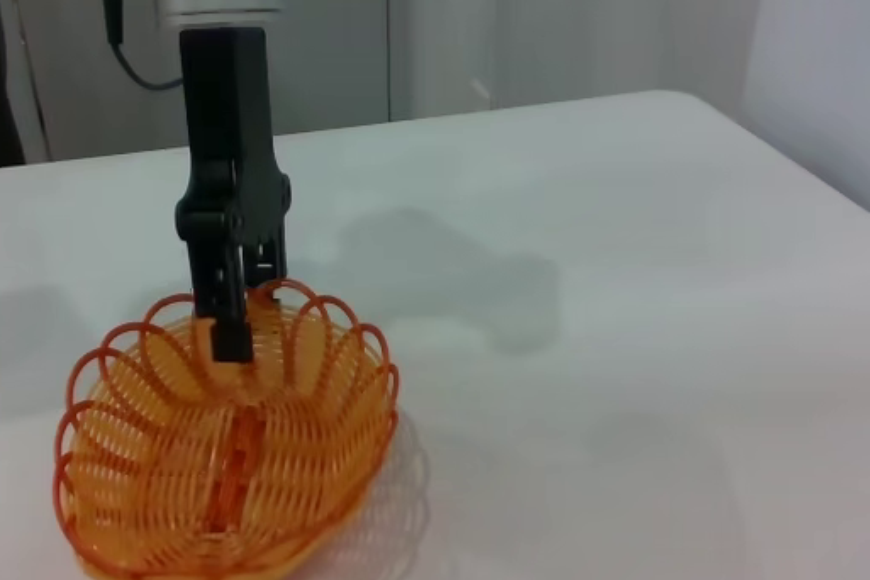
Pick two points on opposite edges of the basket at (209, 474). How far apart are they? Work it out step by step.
True size: about 14.5 cm
Opposite edges: (56, 470), (398, 418)
Apparent size = sqrt((398 - 56)^2 + (470 - 418)^2) = 346 px
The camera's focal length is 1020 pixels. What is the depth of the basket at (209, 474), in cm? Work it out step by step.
Depth = focal length * true size / apparent size = 1020 * 14.5 / 346 = 42.7 cm
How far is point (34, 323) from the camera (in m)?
0.566
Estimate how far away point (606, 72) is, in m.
1.096
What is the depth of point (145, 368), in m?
0.462
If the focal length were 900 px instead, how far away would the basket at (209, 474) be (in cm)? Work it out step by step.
Depth = focal length * true size / apparent size = 900 * 14.5 / 346 = 37.7 cm
